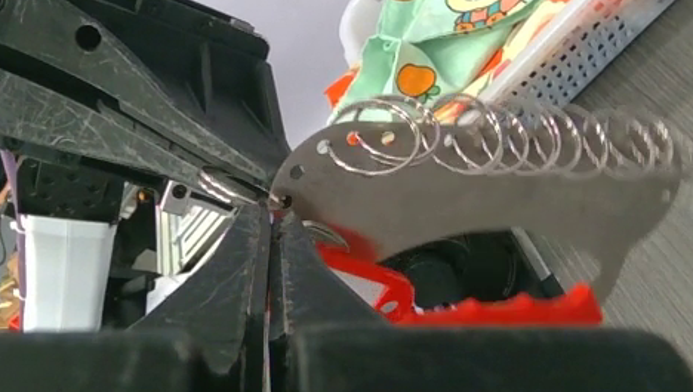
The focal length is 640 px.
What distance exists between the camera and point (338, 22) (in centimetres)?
69.7

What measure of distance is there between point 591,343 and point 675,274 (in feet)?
1.481

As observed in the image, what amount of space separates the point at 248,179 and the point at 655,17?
17.28 inches

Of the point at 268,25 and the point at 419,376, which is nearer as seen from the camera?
the point at 419,376

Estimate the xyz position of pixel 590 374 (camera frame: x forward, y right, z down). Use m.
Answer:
(0.035, 0.012, 0.009)

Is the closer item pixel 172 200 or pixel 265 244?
pixel 265 244

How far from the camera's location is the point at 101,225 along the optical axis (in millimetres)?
373

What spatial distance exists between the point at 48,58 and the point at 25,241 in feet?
0.775

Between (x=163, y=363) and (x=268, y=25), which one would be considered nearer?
(x=163, y=363)

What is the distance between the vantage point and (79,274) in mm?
405

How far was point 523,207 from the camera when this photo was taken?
178 mm

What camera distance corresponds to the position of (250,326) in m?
0.082

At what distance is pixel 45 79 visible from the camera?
187 mm

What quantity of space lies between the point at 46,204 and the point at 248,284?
291mm

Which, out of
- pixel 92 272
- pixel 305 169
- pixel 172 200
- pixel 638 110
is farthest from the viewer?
pixel 638 110

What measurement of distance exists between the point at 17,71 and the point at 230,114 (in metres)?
0.067

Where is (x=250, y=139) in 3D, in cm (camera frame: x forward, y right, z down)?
(18.1, -2.8, -1.6)

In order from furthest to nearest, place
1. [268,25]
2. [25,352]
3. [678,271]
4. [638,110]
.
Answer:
1. [268,25]
2. [638,110]
3. [678,271]
4. [25,352]

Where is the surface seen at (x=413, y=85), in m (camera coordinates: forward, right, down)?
(0.522, 0.053, -0.090)

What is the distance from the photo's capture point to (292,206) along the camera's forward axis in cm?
16.4

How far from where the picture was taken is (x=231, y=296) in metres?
0.092

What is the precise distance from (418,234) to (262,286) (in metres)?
0.085

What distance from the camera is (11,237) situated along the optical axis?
0.693 meters
